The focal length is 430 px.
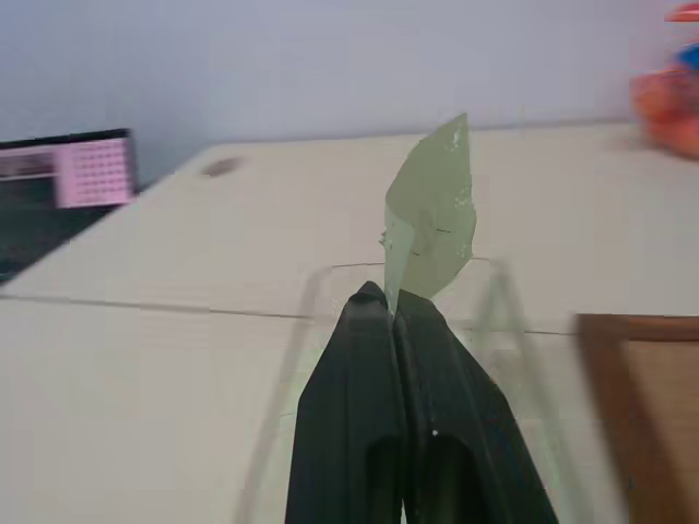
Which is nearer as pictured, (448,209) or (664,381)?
(448,209)

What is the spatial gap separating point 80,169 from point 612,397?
0.75 m

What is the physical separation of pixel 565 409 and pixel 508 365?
0.109ft

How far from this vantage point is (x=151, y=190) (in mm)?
541

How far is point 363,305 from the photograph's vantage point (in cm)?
8.4

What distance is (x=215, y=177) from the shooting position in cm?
54.3

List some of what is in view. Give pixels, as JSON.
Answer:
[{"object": "note", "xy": [431, 214]}]

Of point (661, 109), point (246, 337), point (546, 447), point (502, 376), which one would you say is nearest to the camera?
point (546, 447)

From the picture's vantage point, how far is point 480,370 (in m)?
0.07

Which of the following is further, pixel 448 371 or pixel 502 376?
pixel 502 376

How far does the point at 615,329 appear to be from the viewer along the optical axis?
0.22 meters

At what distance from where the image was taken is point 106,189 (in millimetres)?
657

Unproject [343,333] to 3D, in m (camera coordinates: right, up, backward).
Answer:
(-0.001, -0.012, -0.075)

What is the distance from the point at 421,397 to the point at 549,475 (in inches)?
5.47

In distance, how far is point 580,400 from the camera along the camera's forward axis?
191 millimetres

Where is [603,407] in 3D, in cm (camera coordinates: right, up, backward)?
(10.9, -6.2, -18.4)

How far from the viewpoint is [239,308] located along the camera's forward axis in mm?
296
